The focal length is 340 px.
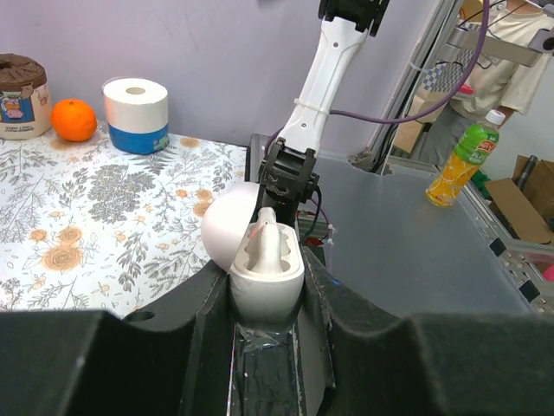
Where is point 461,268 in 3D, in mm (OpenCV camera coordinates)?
(353, 105, 621)

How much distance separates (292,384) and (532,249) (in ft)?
1.980

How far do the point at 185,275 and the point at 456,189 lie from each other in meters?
0.597

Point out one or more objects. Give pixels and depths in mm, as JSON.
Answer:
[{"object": "white hinged earbud case", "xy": [264, 294], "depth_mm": 97}]

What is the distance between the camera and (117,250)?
1.556 feet

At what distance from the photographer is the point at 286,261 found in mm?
106

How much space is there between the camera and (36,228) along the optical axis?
1.547ft

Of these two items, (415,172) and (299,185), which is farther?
(415,172)

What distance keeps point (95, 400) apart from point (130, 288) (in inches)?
17.40

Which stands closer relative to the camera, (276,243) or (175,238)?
(276,243)

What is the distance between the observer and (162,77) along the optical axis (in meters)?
0.707

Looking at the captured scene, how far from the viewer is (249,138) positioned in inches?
31.83

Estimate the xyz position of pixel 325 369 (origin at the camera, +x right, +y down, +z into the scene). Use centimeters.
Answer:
(1.2, 3.6, 7.7)

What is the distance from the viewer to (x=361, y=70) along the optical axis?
2.329 ft

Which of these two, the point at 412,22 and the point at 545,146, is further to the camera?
the point at 545,146

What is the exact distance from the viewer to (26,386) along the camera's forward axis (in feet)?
0.093

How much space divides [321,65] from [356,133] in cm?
36.7

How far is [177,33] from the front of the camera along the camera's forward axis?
65.4 centimetres
